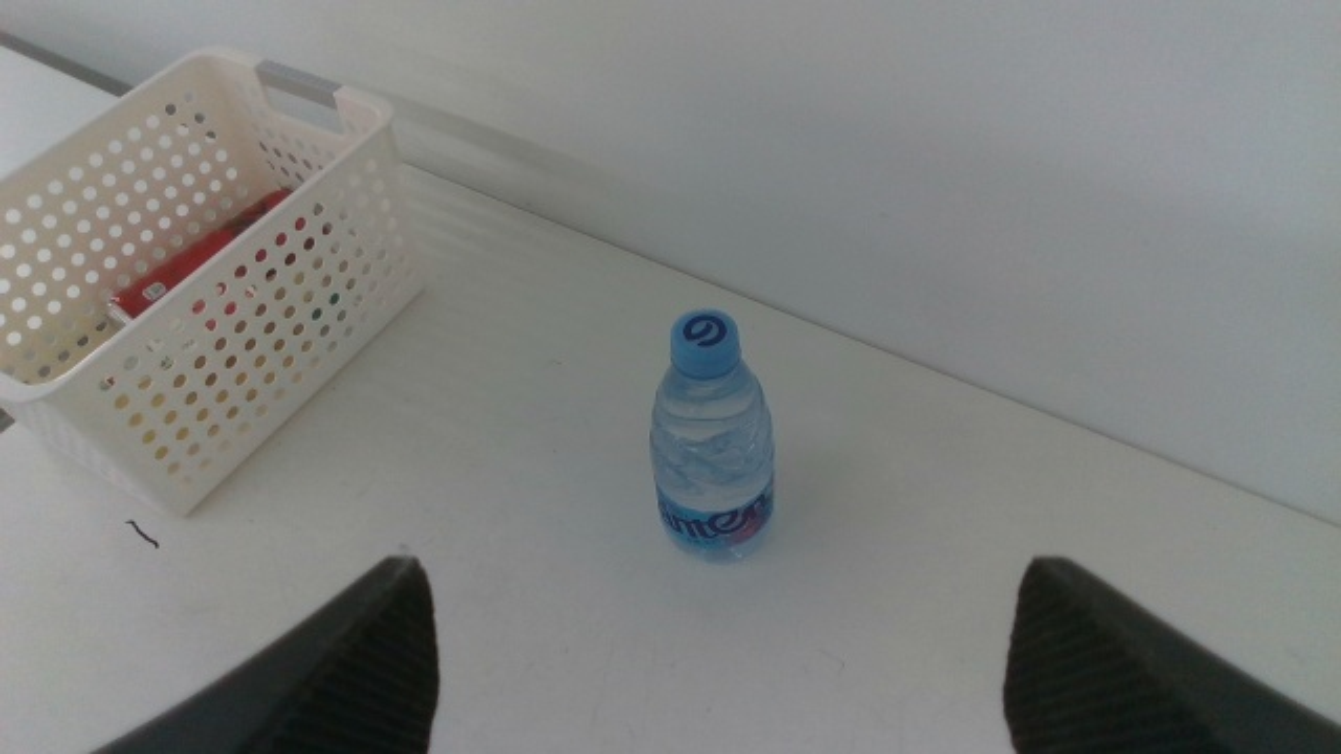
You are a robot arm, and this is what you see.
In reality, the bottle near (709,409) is 2.4 inches wide.
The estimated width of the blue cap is 1.2 inches.
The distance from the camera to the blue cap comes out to 16.9 inches.
